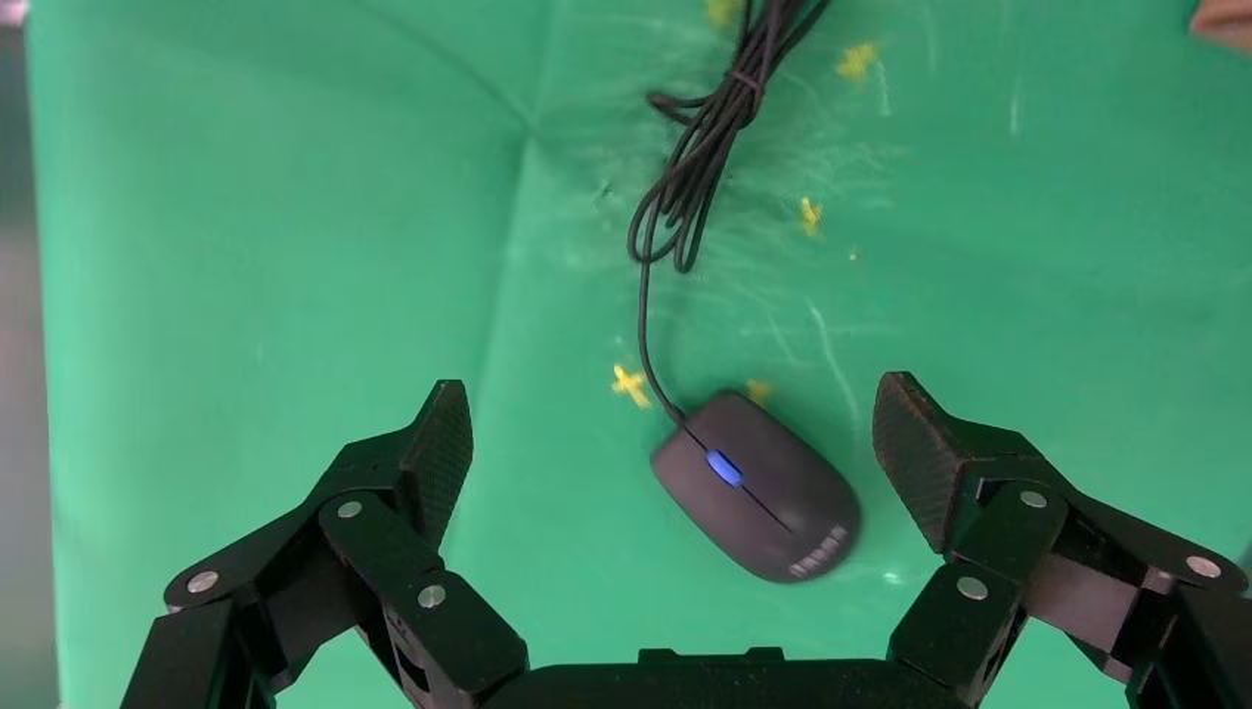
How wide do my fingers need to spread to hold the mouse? 2.4in.
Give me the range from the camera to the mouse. 11.1in.
